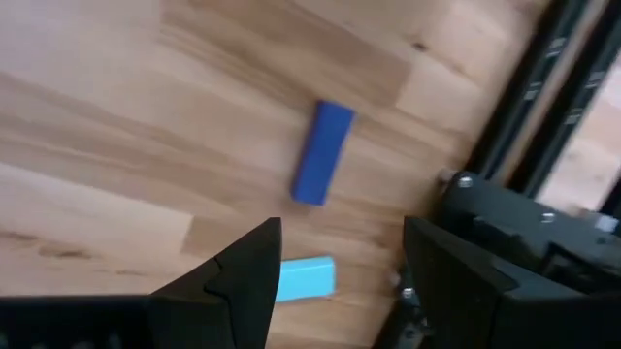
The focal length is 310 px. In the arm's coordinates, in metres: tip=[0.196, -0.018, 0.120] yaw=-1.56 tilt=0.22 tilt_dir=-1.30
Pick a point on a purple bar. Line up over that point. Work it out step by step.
Purple bar: at (322, 152)
Spot straight below the gripper: (292, 146)
Gap right in the image ≈ 0.021 m
Gap up in the image ≈ -0.003 m
Image right, in the arm's axes = (cos(yaw), sin(yaw)) = (cos(-1.56), sin(-1.56)) = (0.011, -1.000)
Image up, in the arm's axes = (-sin(yaw), cos(yaw)) = (1.000, 0.011)
Move = gap right × image right + gap up × image up = 0.021 × (0.011, -1.000) + (-0.003) × (1.000, 0.011) = (-0.003, -0.021) m
New position = tip + move = (0.196, -0.018) + (-0.003, -0.021) = (0.193, -0.039) m
Distance to move = √((-0.003)² + (-0.021)²) = 0.021 m
Lined up already (within 0.02 m)? 0.021 ≥ 0.02, so no
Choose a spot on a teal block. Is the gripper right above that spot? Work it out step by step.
Teal block: at (306, 277)
Spot straight below the gripper: (292, 146)
Gap right in the image ≈ 0.008 m
Gap up in the image ≈ -0.110 m
Image right, in the arm's axes = (cos(yaw), sin(yaw)) = (cos(-1.56), sin(-1.56)) = (0.011, -1.000)
Image up, in the arm's axes = (-sin(yaw), cos(yaw)) = (1.000, 0.011)
Move = gap right × image right + gap up × image up = 0.008 × (0.011, -1.000) + (-0.110) × (1.000, 0.011) = (-0.110, -0.009) m
New position = tip + move = (0.196, -0.018) + (-0.110, -0.009) = (0.086, -0.027) m
Distance to move = √((-0.110)² + (-0.009)²) = 0.110 m
Lined up (within 0.02 m)? 0.110 ≥ 0.02, so no
